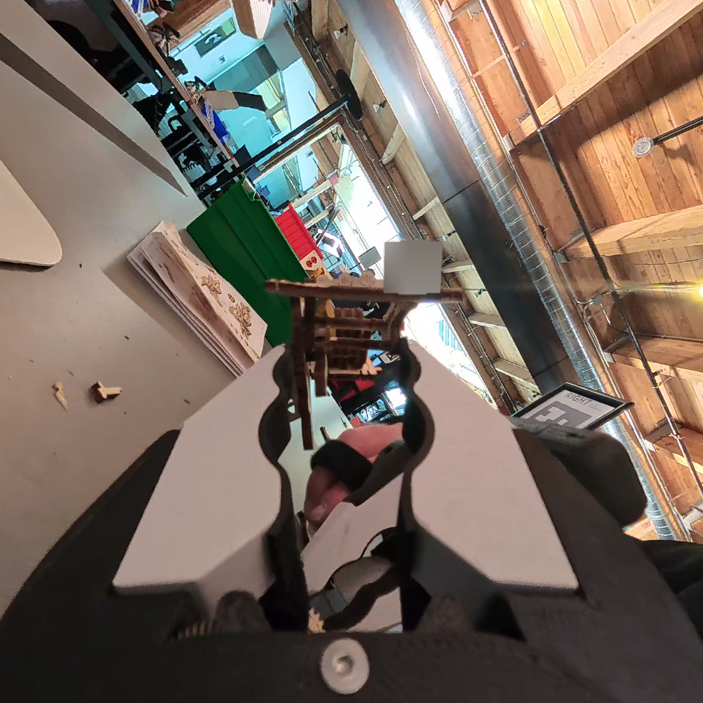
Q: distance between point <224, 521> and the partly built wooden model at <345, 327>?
0.085 m

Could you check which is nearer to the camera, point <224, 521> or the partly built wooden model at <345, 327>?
point <224, 521>

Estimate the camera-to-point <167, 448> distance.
0.085 m

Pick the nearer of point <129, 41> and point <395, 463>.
point <395, 463>

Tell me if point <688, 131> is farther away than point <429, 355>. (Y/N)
Y

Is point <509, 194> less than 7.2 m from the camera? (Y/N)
Y

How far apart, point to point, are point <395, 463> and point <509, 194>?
4.219 m

